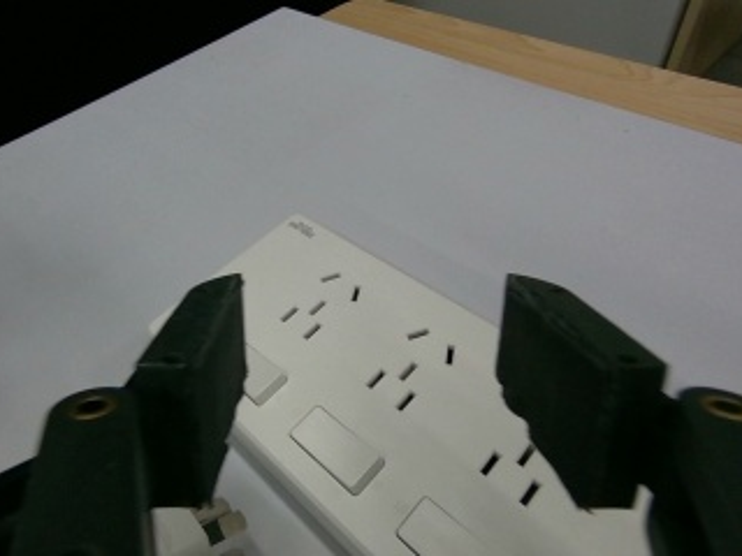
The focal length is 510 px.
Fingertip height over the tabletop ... 3 inches.
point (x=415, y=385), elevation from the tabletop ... 1 inch.
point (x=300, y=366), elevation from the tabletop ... 1 inch.
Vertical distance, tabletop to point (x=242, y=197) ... 0 inches.
